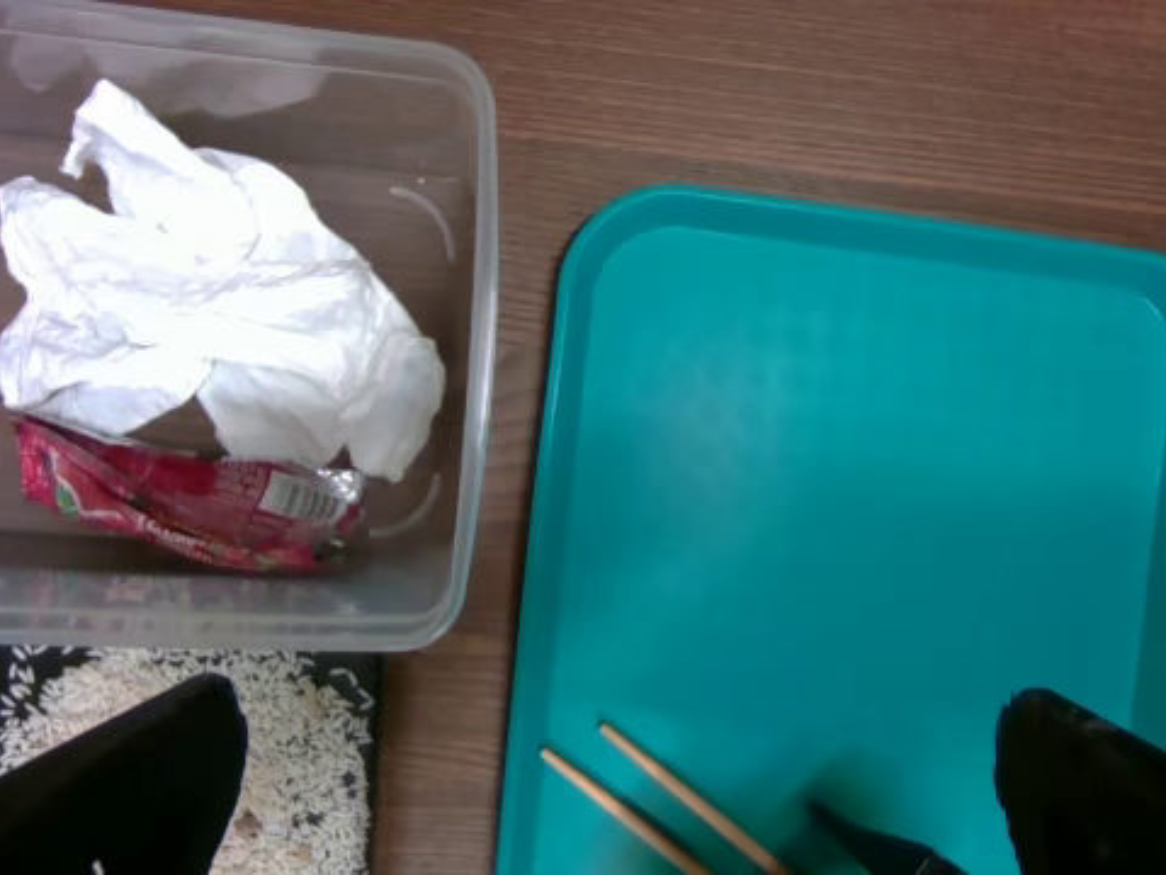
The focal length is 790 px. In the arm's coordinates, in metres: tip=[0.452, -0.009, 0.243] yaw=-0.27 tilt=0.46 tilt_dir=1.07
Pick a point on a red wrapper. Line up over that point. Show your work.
Red wrapper: at (241, 514)
Where the gripper would land: (556, 514)
Error right in the picture ≈ -0.123 m
Error up in the picture ≈ 0.001 m
Picture right, in the arm's axes = (cos(yaw), sin(yaw)) = (cos(-0.27), sin(-0.27)) = (0.964, -0.267)
Picture up, in the arm's axes = (-sin(yaw), cos(yaw)) = (0.267, 0.964)
Move = error right * picture right + error up * picture up = -0.123 * (0.964, -0.267) + 0.001 * (0.267, 0.964) = (-0.118, 0.034) m
Target = tip + move = (0.452, -0.009) + (-0.118, 0.034) = (0.334, 0.025) m
Distance to move = sqrt((-0.118)^2 + 0.034^2) = 0.123 m
Lined up to begin with (within 0.02 m)? 0.123 >= 0.02, so no
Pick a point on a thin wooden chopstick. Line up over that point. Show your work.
Thin wooden chopstick: at (559, 764)
Where the gripper would land: (556, 514)
Error right in the picture ≈ 0.003 m
Error up in the picture ≈ -0.109 m
Picture right, in the arm's axes = (cos(yaw), sin(yaw)) = (cos(-0.27), sin(-0.27)) = (0.964, -0.267)
Picture up, in the arm's axes = (-sin(yaw), cos(yaw)) = (0.267, 0.964)
Move = error right * picture right + error up * picture up = 0.003 * (0.964, -0.267) + (-0.109) * (0.267, 0.964) = (-0.026, -0.106) m
Target = tip + move = (0.452, -0.009) + (-0.026, -0.106) = (0.426, -0.115) m
Distance to move = sqrt((-0.026)^2 + (-0.106)^2) = 0.109 m
Lined up to begin with (within 0.02 m)? 0.109 >= 0.02, so no
